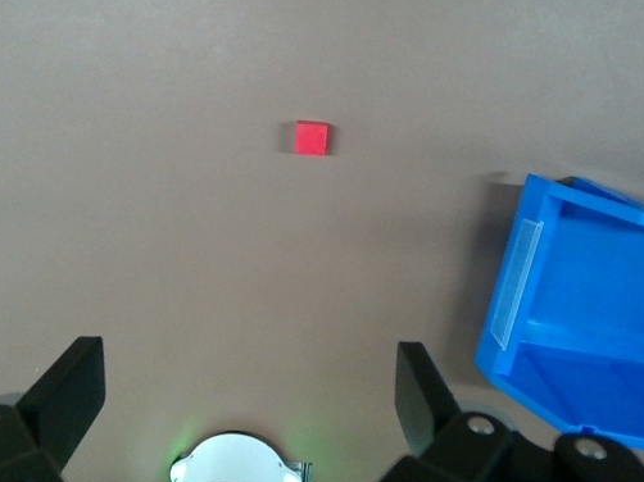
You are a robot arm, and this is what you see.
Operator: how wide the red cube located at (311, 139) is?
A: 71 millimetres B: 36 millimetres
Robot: B
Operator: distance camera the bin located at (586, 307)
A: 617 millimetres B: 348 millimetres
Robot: A
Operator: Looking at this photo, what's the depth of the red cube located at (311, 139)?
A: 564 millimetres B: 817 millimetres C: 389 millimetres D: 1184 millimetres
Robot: A
